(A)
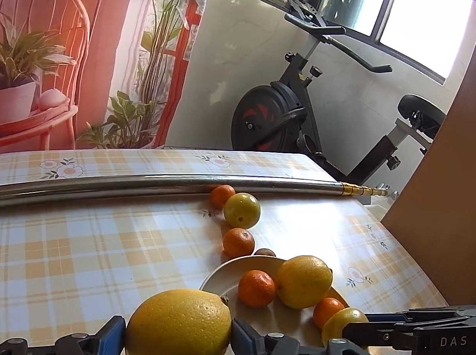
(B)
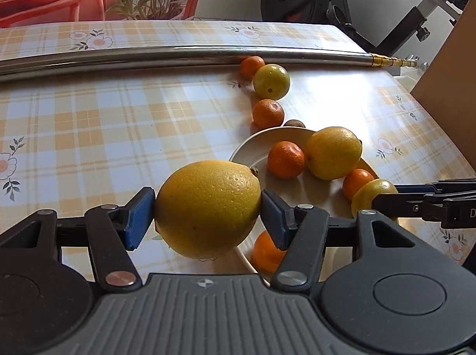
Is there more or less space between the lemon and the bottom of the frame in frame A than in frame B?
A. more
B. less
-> B.
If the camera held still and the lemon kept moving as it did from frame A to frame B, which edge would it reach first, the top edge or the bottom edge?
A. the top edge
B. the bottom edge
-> A.
